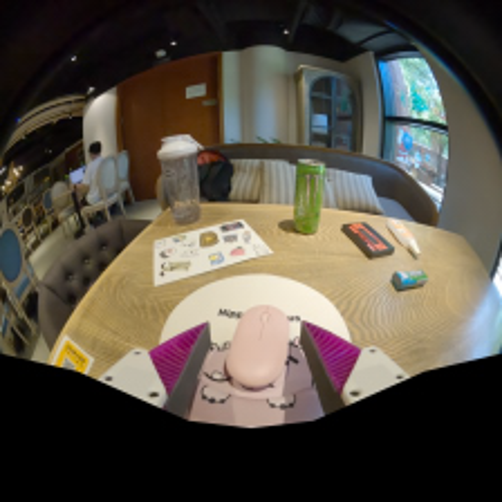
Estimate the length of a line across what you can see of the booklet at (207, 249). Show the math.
Real span: about 21.6 cm
Edge pixels: (154, 264), (258, 236)
Span in the image = sqrt((258 - 154)^2 + (264 - 236)^2) = 108 px
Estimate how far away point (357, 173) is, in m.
1.20
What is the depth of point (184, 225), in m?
0.47
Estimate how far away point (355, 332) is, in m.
0.21
